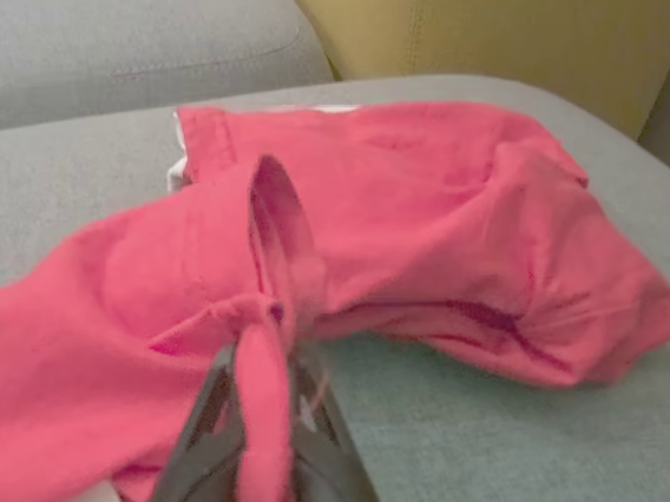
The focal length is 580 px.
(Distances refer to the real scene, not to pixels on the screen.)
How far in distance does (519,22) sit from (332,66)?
189 mm

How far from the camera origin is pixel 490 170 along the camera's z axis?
260 millimetres

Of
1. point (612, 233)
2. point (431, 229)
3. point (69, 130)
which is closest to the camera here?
point (431, 229)

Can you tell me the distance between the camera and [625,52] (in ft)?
1.900

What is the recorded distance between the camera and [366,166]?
22.2 cm

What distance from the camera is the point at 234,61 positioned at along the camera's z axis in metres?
0.514

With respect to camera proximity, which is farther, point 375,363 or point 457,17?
point 457,17

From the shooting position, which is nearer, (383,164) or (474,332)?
(474,332)

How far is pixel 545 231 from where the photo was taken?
19.2cm

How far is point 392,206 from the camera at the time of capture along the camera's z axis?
8.18 inches

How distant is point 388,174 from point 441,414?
3.42 inches

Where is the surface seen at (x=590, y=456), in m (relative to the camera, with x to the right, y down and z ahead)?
(0.079, 0.065, 0.186)

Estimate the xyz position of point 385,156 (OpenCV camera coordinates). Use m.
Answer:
(0.018, -0.036, 0.232)

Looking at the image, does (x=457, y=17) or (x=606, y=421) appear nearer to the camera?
(x=606, y=421)

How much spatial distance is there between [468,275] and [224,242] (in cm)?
8.9

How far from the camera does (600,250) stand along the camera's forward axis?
0.203m

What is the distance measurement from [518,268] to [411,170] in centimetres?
6.2

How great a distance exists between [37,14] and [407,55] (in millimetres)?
329

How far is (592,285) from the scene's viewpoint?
0.189 metres

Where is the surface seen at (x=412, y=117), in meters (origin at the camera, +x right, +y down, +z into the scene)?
(0.033, -0.058, 0.271)

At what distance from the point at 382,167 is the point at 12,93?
382 millimetres

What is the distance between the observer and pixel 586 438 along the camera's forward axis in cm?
19.1

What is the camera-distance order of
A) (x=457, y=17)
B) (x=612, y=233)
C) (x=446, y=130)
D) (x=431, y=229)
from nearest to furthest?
1. (x=431, y=229)
2. (x=612, y=233)
3. (x=446, y=130)
4. (x=457, y=17)
